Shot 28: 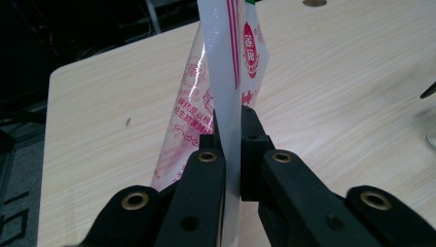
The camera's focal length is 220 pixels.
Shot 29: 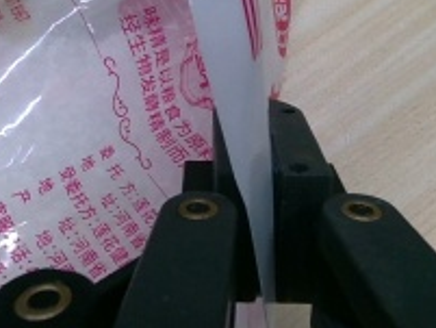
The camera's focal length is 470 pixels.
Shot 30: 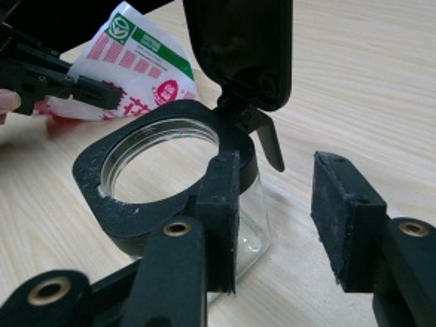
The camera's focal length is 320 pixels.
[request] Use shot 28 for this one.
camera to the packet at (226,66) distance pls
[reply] 7.4 centimetres
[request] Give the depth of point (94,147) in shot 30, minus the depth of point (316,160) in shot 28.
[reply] -6.7 centimetres
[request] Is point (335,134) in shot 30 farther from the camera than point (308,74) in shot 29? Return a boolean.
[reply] true
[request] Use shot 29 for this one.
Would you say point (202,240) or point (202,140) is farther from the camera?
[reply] point (202,140)
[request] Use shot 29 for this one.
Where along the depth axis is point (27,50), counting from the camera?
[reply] 14.4 centimetres
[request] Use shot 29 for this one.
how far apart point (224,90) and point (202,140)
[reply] 5.2 centimetres
